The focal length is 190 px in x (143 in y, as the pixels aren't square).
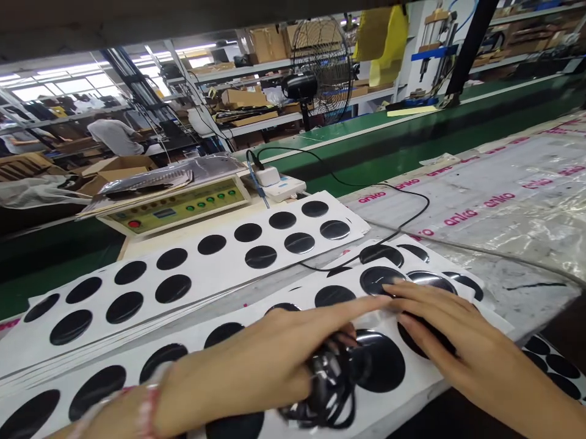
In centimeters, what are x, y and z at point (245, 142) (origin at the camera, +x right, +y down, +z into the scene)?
(-52.4, -112.7, 210.5)

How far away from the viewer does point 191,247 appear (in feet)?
1.08

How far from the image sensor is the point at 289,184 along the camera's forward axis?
43.1 centimetres

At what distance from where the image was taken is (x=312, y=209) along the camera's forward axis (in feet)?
1.16

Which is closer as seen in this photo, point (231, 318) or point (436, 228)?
point (231, 318)

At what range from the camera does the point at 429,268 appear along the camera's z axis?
249 mm

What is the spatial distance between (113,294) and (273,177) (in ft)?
1.24

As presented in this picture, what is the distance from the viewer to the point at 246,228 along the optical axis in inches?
13.62

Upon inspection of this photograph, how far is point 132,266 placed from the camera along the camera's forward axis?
0.32 m

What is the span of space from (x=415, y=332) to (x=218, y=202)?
0.40 m

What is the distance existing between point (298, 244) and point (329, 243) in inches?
3.16

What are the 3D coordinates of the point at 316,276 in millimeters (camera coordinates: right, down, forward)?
(33, 105, 265)

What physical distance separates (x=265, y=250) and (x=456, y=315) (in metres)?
0.24

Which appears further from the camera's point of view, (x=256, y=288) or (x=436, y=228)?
(x=436, y=228)

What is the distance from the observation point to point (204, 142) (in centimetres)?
192.3

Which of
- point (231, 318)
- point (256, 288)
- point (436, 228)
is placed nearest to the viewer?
point (231, 318)

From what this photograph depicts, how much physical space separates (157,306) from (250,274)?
0.438 feet

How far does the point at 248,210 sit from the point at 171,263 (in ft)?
0.58

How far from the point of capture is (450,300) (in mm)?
179

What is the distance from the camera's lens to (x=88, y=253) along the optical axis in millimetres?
414

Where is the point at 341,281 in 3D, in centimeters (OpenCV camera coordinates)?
(6.4, 10.6, 24.8)

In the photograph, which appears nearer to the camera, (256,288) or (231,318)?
(231,318)

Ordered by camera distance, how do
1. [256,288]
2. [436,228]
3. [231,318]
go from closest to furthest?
[231,318], [256,288], [436,228]
